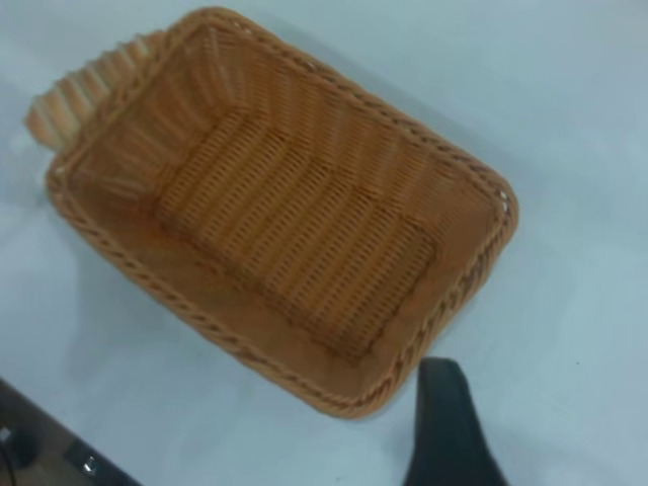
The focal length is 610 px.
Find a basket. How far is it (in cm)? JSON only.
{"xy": [293, 212], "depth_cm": 50.9}
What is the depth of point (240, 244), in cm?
50.5
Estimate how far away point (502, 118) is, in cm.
53.3
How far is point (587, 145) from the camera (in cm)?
51.9
